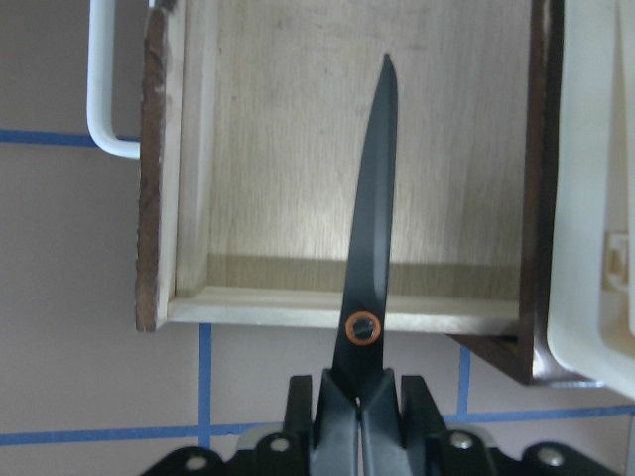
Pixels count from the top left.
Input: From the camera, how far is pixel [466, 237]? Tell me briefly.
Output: Pixel [466, 237] appears at a camera distance of 0.286 metres.
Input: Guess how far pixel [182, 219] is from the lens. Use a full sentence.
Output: From the look of it, pixel [182, 219] is 0.235 metres from the camera.
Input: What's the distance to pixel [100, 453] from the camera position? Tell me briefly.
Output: Along the camera's viewing axis, pixel [100, 453] is 0.384 metres out.
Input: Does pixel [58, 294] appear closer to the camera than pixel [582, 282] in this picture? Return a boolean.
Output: False
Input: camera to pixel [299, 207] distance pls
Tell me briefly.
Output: Pixel [299, 207] appears at a camera distance of 0.276 metres.
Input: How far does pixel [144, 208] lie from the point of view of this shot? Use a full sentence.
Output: From where the picture was taken, pixel [144, 208] is about 0.203 metres away.
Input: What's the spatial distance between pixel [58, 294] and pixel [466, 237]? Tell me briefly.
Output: From pixel [58, 294] to pixel [466, 237] it is 0.316 metres.
